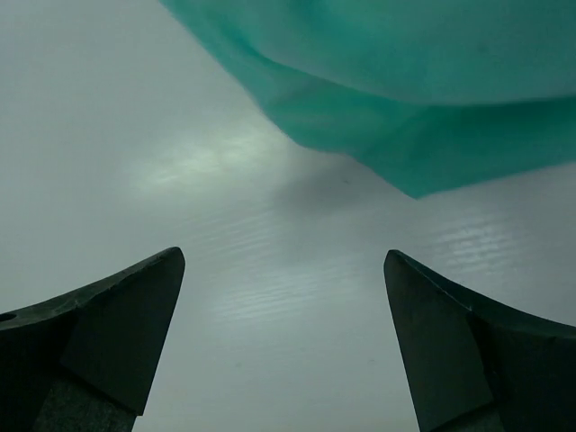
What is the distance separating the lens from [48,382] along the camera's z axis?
71mm

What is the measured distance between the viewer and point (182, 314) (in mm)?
267

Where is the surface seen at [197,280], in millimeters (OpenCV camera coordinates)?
(-72, 49, 257)

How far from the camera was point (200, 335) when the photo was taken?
270 mm

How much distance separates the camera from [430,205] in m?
0.22

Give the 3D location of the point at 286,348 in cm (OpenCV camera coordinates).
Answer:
(-0.7, 10.0, 26.0)

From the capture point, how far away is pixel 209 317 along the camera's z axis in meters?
0.26

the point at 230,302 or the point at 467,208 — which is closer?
the point at 467,208

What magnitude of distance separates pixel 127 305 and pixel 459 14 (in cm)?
20.5

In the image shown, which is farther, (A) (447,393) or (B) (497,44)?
(B) (497,44)

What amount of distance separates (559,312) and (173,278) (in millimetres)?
231

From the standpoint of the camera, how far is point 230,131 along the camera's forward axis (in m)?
0.23

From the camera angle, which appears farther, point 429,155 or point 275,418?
point 275,418

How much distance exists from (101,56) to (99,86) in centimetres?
1.9

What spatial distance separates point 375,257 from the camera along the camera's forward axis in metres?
0.23

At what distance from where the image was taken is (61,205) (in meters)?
0.26

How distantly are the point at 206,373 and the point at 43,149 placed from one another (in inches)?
8.16
